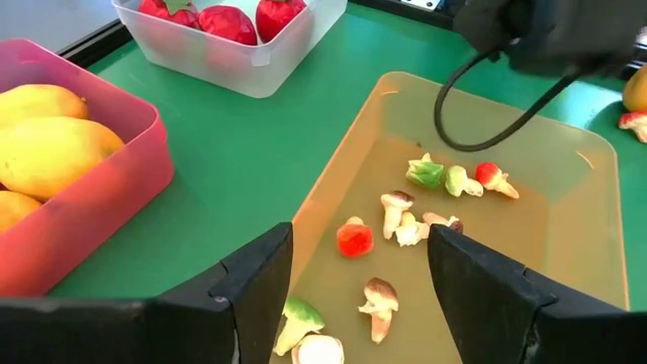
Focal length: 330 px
Which way must you shift to be aligned with the pink tray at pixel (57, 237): left or right?
Answer: left
Lateral shift needed to align the end effector with the red-capped mushroom at pixel (492, 178), in cm?
Answer: right 13.4
How far forward, along the gripper's axis, is the red-capped mushroom at pixel (492, 178) from the tips of the jaws, in cm?
Answer: 17.1
how far ahead of the gripper tips is the pink tray along its axis
Report lengths in cm.
Answer: 8.8
